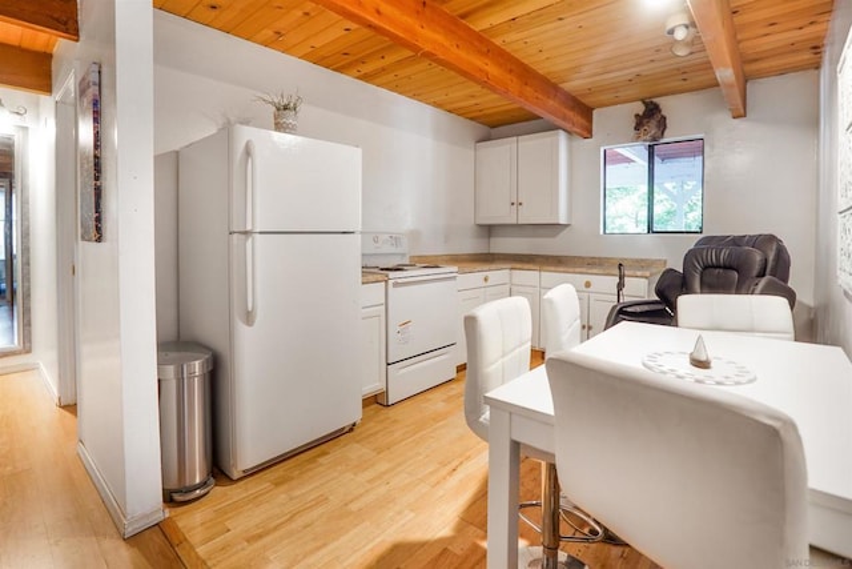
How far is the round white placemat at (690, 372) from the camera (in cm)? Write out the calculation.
Endpoints: (641, 360), (756, 377)
Physical size ≈ 33.6 cm
Apparent size = √((756 - 641)² + (377 - 360)²) = 116 px
Focal length ≈ 460 px
Distance = focal length · physical size / apparent size = 460 · 33.6 / 116 = 133.2 cm
